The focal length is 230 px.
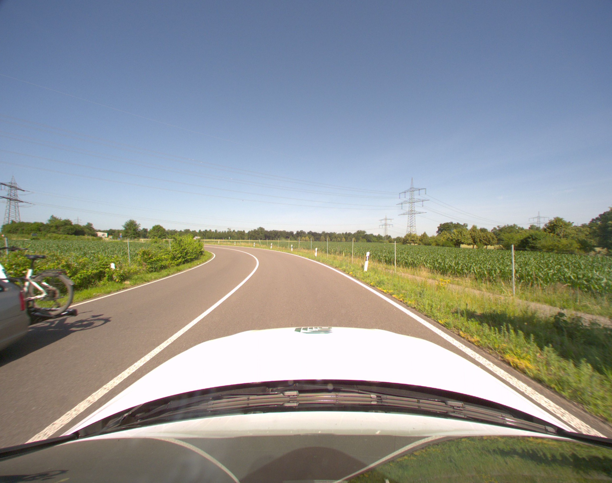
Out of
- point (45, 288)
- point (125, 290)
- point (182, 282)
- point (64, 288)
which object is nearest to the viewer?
point (45, 288)

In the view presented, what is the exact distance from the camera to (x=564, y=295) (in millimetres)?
9101

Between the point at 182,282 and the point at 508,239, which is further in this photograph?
the point at 508,239

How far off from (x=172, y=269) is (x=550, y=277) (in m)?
20.7

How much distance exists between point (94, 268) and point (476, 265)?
59.0 ft

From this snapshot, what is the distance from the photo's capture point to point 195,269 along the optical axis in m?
15.1

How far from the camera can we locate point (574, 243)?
2954 centimetres

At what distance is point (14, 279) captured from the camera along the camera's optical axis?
331 cm

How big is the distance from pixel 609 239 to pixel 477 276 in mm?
31327

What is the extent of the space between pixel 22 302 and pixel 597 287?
17163 mm

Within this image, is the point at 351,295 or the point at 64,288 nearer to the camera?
the point at 64,288

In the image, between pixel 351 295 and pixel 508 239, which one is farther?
pixel 508 239

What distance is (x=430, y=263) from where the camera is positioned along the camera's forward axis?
54.3 feet

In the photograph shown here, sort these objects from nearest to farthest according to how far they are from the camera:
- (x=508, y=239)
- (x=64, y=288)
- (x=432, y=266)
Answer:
(x=64, y=288)
(x=432, y=266)
(x=508, y=239)

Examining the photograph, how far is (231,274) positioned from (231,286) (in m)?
3.43

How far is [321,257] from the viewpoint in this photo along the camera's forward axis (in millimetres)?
19010

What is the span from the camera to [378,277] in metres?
7.97

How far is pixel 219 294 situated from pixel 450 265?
15195mm

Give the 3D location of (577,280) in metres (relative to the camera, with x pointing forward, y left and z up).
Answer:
(9.52, -11.10, -1.64)

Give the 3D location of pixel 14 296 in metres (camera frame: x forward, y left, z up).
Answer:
(3.21, 4.15, -0.78)

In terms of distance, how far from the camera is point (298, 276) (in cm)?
1022

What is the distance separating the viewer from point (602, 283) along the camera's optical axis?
357 inches

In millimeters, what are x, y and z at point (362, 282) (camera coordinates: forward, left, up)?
(8190, -1868, -1496)
